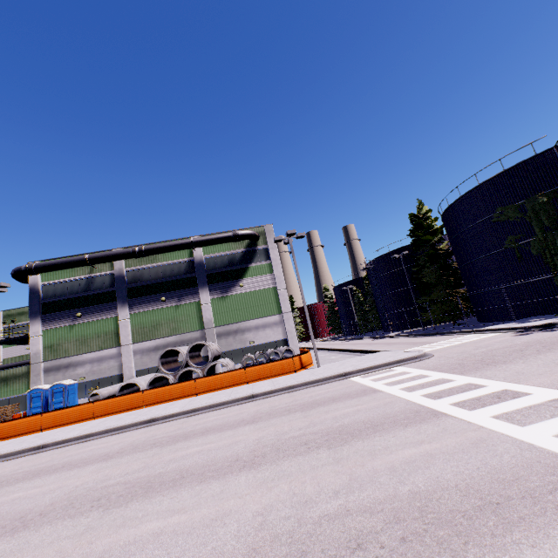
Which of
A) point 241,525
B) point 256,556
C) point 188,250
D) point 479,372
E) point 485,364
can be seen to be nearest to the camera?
point 256,556

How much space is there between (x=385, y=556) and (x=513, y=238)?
27694 mm

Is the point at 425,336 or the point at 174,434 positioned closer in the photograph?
the point at 174,434

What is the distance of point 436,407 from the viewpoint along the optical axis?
775 centimetres

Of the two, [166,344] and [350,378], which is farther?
[166,344]

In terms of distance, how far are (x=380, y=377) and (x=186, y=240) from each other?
22.5 meters

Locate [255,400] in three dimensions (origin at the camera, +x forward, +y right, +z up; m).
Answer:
(14.00, -1.20, -6.10)

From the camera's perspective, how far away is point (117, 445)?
11.0 meters

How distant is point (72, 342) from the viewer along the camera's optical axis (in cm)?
2680

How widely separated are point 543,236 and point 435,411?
22.4 m

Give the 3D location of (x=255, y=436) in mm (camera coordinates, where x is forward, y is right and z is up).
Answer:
(8609, -740, -4856)

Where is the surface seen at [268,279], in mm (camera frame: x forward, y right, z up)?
(29938, -1076, -47)

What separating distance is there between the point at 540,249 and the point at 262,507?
89.8 feet

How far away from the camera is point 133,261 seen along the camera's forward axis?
29.1 m

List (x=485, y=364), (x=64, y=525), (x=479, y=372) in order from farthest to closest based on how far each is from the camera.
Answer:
(x=485, y=364) > (x=479, y=372) > (x=64, y=525)

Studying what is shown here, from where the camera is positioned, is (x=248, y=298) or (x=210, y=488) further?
(x=248, y=298)

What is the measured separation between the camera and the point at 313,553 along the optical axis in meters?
3.57

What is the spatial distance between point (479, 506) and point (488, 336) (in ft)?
62.7

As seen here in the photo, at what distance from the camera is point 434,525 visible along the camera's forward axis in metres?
3.61

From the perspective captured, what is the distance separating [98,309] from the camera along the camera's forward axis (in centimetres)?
2770

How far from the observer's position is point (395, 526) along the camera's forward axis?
3734mm

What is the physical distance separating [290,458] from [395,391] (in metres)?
5.54

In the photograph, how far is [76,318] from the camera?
89.6ft
